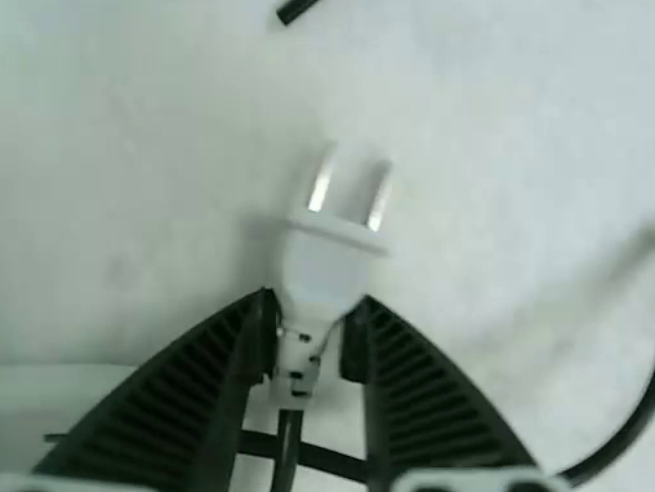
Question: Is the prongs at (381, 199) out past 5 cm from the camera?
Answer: yes

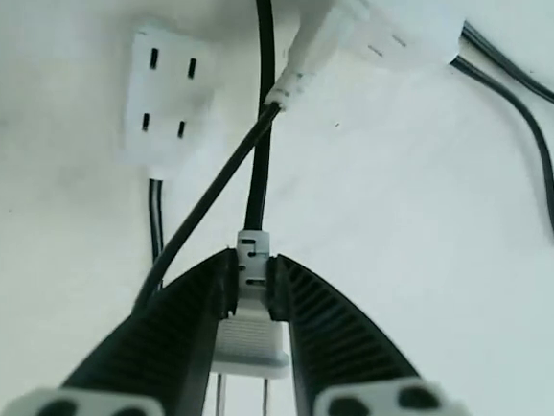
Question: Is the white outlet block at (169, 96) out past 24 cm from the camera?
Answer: no

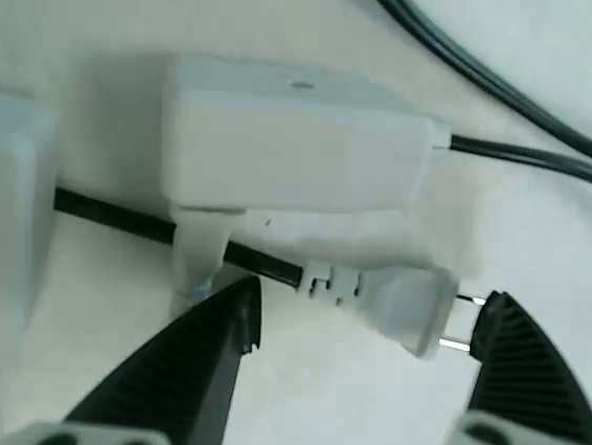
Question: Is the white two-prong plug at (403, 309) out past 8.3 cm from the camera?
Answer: yes

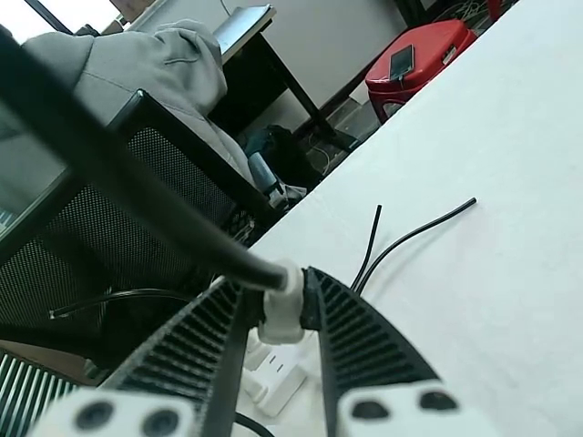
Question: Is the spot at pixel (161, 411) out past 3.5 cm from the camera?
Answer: yes

